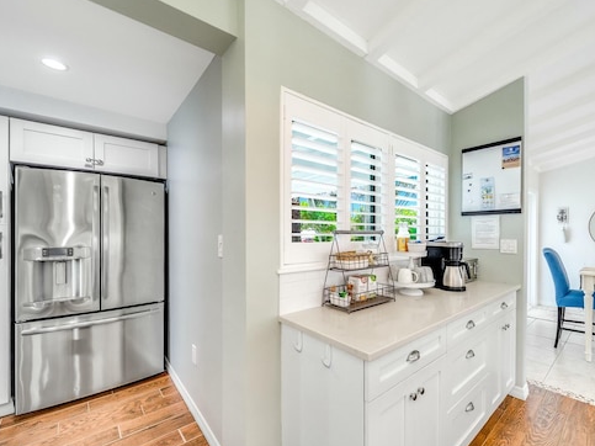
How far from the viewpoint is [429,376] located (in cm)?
120

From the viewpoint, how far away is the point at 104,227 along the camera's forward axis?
99.1 inches

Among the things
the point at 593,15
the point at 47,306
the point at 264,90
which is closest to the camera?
the point at 264,90

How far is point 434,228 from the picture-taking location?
2355mm

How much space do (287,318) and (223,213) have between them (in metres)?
0.64

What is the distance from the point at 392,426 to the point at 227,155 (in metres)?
1.44

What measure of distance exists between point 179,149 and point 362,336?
2119 millimetres

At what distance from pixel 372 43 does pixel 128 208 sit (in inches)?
92.3

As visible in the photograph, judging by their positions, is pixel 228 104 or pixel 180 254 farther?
pixel 180 254

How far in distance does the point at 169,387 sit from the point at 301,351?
1.87 metres

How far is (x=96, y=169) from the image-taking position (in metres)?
2.57

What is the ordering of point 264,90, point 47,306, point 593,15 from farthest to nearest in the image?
point 47,306
point 593,15
point 264,90

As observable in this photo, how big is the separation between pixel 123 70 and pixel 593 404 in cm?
412

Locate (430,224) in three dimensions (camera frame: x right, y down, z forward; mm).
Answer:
(1187, 20, 2315)

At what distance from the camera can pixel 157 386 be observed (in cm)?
255

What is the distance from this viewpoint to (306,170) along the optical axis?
1511mm

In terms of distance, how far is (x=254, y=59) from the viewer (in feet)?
4.41

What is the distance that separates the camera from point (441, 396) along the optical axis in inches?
49.9

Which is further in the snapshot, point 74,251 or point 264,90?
point 74,251

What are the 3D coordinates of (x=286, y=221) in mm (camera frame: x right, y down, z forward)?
(-41, -6, 1440)

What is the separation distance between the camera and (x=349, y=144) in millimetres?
1695

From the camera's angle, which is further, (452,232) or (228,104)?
(452,232)

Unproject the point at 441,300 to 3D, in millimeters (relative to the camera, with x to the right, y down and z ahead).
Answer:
(913, 484, 1626)
